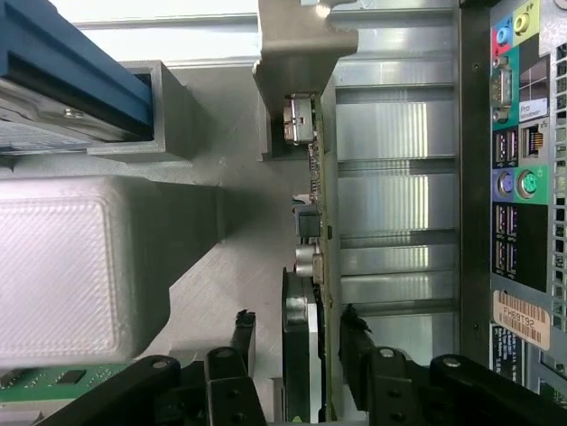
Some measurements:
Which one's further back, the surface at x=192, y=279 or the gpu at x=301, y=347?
The surface at x=192, y=279, I'd say.
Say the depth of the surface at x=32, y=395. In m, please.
I'd say 0.168 meters.
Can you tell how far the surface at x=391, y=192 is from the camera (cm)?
Around 19.7 centimeters.
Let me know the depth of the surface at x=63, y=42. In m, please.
0.090 meters.
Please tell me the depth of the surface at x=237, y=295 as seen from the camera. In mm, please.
Around 194 millimeters.
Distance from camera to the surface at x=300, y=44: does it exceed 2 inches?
Yes
